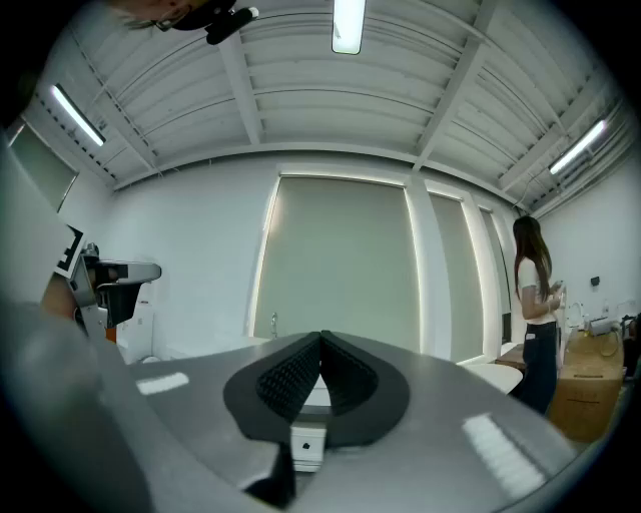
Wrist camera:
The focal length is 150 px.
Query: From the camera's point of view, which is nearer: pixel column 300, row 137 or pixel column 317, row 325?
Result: Between pixel column 300, row 137 and pixel column 317, row 325, the one more in the foreground is pixel column 317, row 325.
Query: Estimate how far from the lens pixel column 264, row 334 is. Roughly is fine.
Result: The estimated depth of pixel column 264, row 334 from the camera is 1.2 m.
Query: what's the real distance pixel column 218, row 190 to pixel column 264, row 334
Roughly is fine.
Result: Pixel column 218, row 190 and pixel column 264, row 334 are 1.6 m apart.
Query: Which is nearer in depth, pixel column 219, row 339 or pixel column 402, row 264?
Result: For pixel column 219, row 339 versus pixel column 402, row 264, closer to the camera is pixel column 219, row 339.
